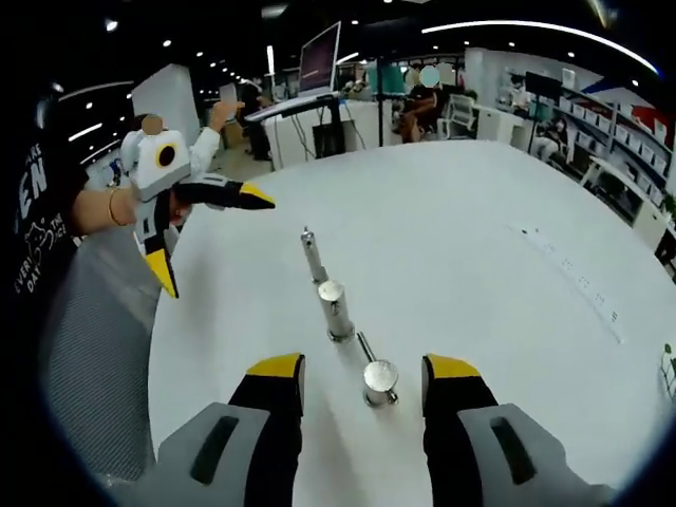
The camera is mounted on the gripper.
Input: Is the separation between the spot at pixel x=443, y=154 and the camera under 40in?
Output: Yes.
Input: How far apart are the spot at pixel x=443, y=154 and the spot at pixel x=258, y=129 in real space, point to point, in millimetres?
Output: About 3274mm.
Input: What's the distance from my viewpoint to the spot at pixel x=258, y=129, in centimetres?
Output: About 280.1cm.
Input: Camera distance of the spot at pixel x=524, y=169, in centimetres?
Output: About 50.3cm.
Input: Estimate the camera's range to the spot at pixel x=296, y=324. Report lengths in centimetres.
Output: About 21.7cm.
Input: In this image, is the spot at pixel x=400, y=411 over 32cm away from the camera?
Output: No.
